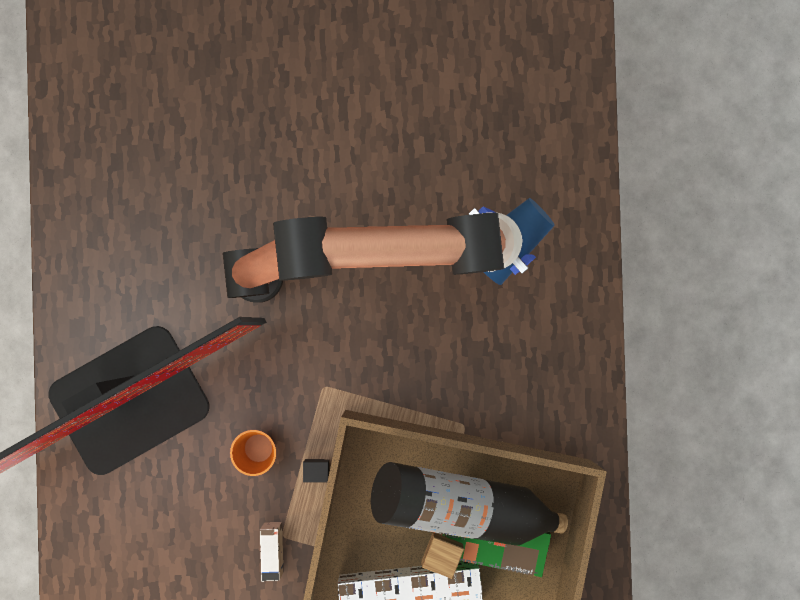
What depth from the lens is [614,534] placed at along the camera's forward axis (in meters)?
2.131

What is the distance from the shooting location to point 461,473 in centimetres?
212.9

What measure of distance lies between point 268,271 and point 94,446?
608 millimetres

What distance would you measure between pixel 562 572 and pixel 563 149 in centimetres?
67.5

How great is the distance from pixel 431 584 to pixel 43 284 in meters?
0.779

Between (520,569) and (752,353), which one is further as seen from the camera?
(752,353)

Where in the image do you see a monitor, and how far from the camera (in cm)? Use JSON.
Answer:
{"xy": [140, 412], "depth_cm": 212.4}

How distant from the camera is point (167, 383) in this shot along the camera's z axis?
2125mm

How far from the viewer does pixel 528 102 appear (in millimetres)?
2144

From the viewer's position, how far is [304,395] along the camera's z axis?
7.005 ft

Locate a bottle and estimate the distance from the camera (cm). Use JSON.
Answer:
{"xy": [460, 505], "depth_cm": 190.0}

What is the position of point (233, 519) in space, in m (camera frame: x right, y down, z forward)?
(-0.266, 0.351, 2.131)

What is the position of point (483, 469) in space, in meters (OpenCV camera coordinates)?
(0.134, 0.271, 2.130)

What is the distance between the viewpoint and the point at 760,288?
2927 mm

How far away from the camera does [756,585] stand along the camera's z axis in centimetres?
291.5

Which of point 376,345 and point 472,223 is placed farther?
point 376,345

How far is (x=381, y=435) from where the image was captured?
213.0 centimetres

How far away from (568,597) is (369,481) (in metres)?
0.362

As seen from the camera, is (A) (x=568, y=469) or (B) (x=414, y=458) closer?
(A) (x=568, y=469)
